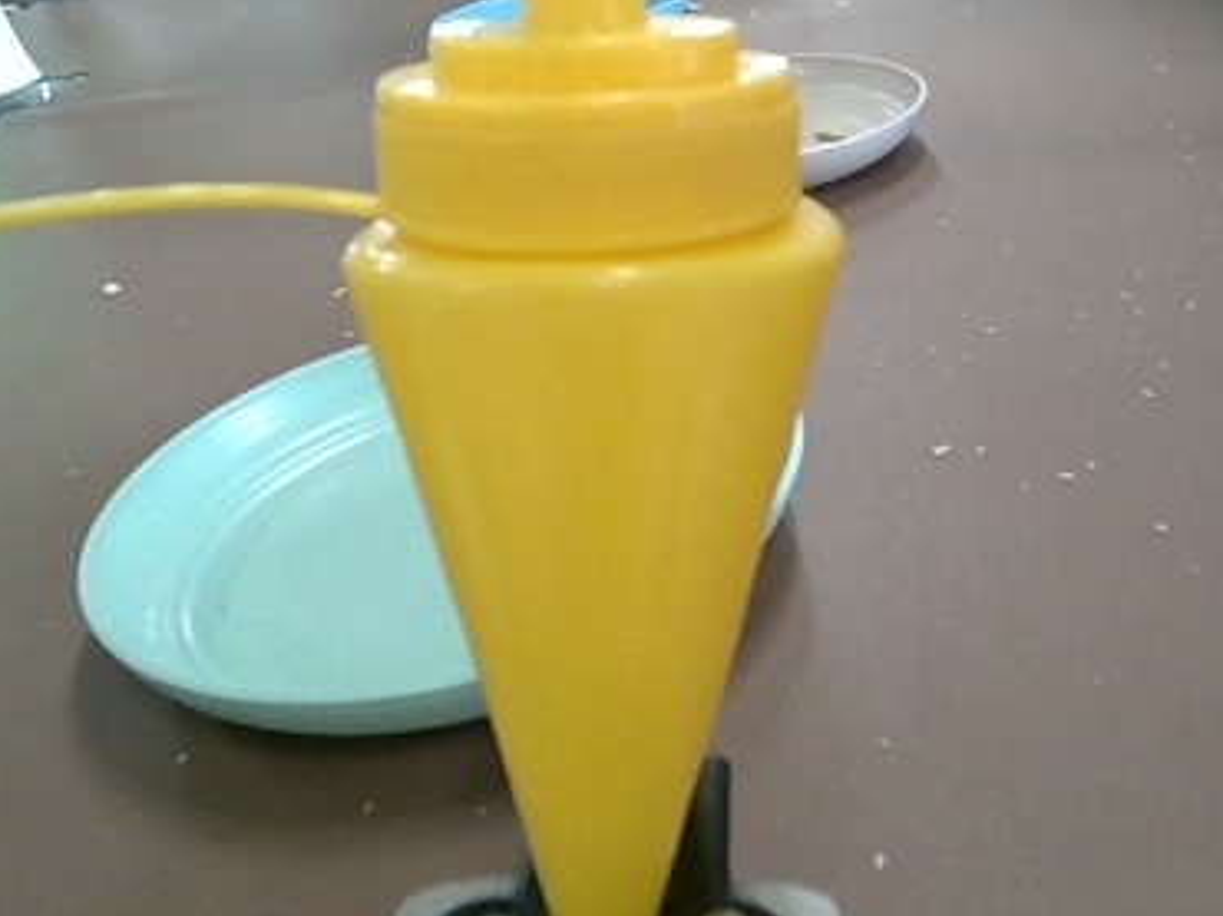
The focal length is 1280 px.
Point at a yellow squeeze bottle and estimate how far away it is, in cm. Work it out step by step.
Pixel: (596, 266)
Endpoints: (383, 374), (780, 461)
Span in pixels = √((780 - 383)² + (461 - 374)²) = 406 px
Actual span ≈ 3.0 cm
Distance from the camera = focal length × actual span / span in pixels = 1280 × 3.0 / 406 = 9.5 cm
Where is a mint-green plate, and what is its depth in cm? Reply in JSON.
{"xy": [256, 573], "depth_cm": 36.1}
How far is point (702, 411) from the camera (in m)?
0.092
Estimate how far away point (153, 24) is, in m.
1.313
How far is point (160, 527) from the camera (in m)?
0.369
